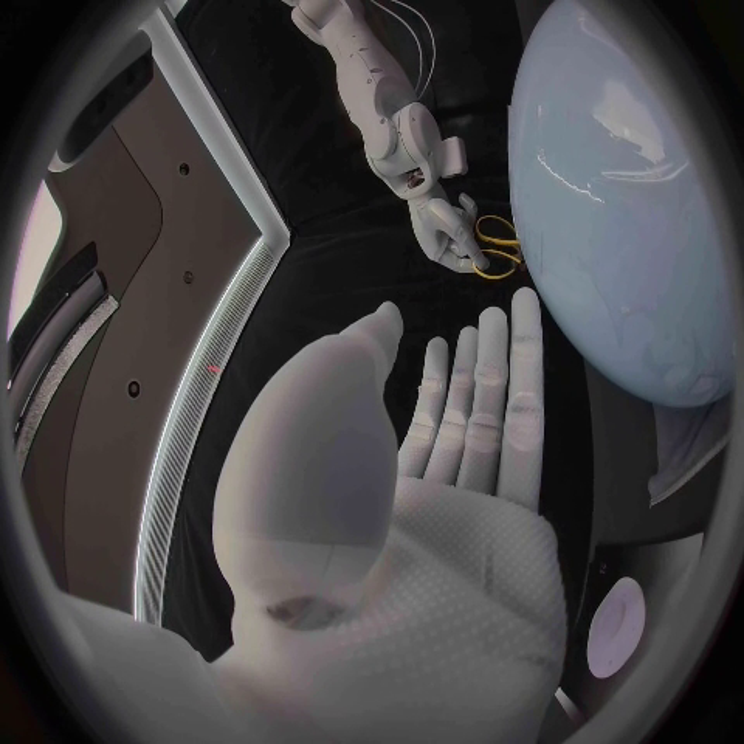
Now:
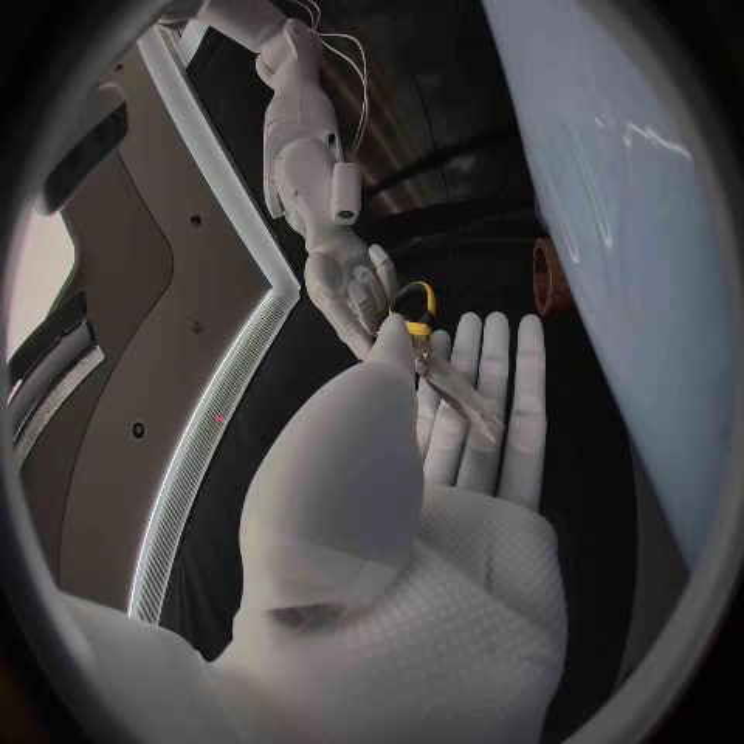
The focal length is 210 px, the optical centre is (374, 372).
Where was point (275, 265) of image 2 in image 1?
[264, 212]
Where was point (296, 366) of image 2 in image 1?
[290, 311]
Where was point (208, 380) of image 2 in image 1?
[201, 331]
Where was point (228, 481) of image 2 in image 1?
[226, 428]
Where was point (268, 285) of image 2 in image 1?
[258, 232]
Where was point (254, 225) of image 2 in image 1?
[244, 171]
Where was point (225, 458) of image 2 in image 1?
[221, 406]
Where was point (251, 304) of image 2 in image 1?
[242, 252]
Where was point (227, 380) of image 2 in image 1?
[219, 329]
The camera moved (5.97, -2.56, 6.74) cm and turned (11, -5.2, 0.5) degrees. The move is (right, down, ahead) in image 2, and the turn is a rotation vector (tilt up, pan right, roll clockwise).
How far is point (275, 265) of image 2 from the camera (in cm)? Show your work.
Match in image 1: (264, 212)
Lens distortion: too large to triangulate
Estimated depth ≈ 138.1 cm
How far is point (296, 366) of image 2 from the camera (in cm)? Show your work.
Match in image 1: (290, 311)
Lens distortion: too large to triangulate
Estimated depth ≈ 112.9 cm
